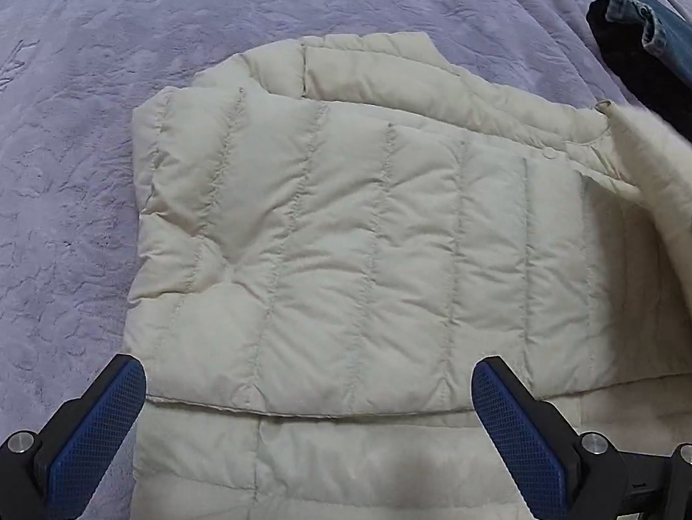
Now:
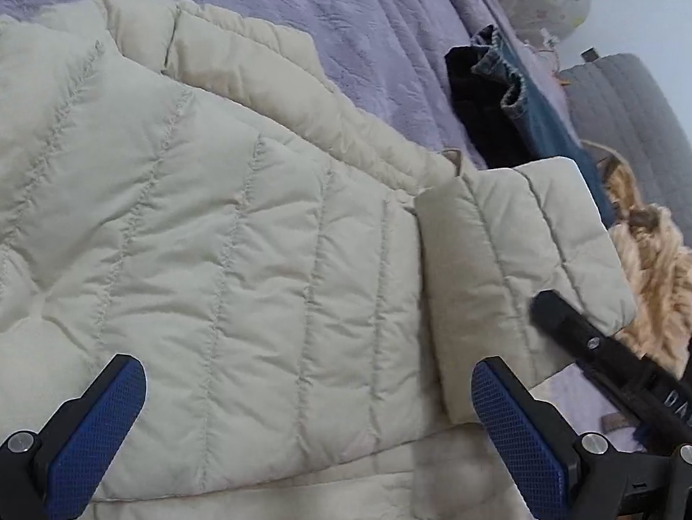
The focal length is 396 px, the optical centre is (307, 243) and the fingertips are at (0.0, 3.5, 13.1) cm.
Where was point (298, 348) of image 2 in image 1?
[444, 293]
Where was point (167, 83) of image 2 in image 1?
[304, 103]
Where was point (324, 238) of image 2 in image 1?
[464, 198]
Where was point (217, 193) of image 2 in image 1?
[360, 175]
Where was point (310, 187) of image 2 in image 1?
[442, 158]
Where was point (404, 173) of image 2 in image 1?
[548, 131]
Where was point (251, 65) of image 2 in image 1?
[374, 72]
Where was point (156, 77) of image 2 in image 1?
[294, 101]
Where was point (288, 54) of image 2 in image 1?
[406, 55]
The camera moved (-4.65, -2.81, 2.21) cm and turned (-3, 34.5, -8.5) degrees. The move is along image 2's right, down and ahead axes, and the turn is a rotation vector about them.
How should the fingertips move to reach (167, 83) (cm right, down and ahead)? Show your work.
In image 1: (304, 103)
Lens distortion: too large to triangulate
Depth by eye: about 14.0 cm
Right of the camera: about -5.5 cm
Down from the camera: about -6.3 cm
Offset = (right, down, depth) - fingertips = (-5.5, -6.3, 14.0) - (0.0, 3.5, 13.1) = (-5.5, -9.8, 0.9) cm
Would closing now pinch that exact spot? no
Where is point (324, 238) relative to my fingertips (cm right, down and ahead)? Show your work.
In image 1: (464, 198)
Lens distortion: too large to triangulate
Depth by eye: about 18.2 cm
Right of the camera = (x - centre x) * depth / focal length = (324 - 307) * 18.2 / 396 = 0.8 cm
Down from the camera = (y - centre y) * depth / focal length = (238 - 243) * 18.2 / 396 = -0.2 cm
Offset = (right, down, depth) - fingertips = (0.8, -0.2, 18.2) - (0.0, 3.5, 13.1) = (0.8, -3.7, 5.1) cm
Would closing now pinch that exact spot? no
